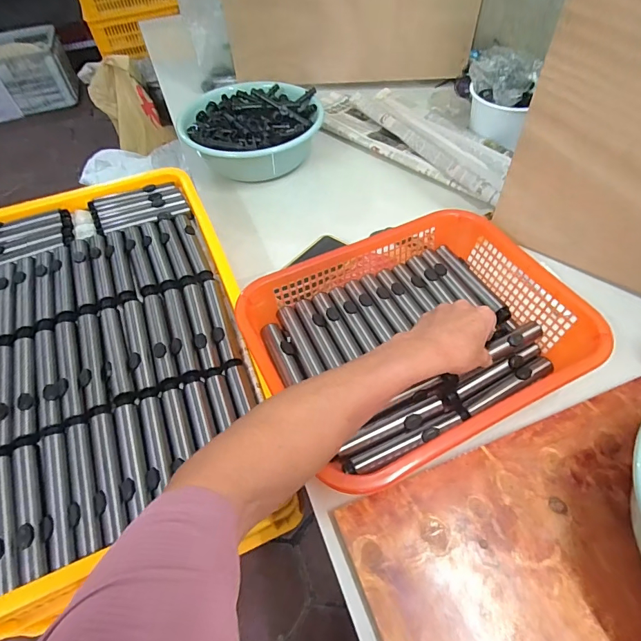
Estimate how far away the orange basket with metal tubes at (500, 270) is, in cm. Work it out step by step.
Edges: (319, 481), (604, 319)
Actual size ≈ 42.2 cm
Apparent size = √((604 − 319)² + (481 − 319)²) = 328 px
Focal length ≈ 410 px
Depth = focal length × actual size ÷ apparent size = 410 × 42.2 ÷ 328 = 52.8 cm
